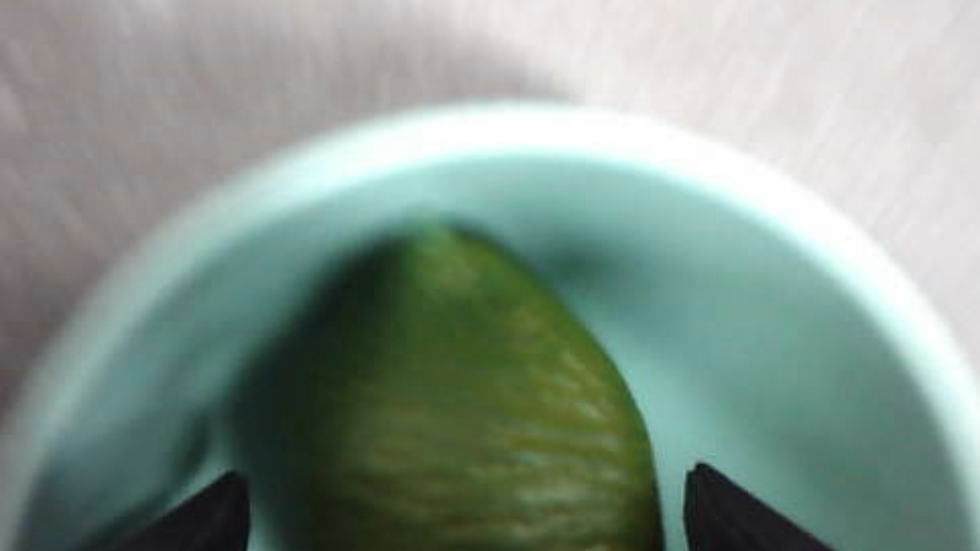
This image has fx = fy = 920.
At what distance from the camera does the avocado at <476, 497> appear (millimeters)? Digits only. 105
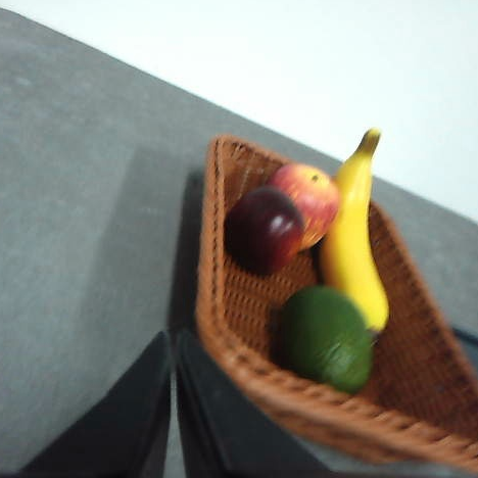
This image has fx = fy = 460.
At what distance from the camera does the dark green avocado at <327, 336> appear (millimeters)? Digits only. 278
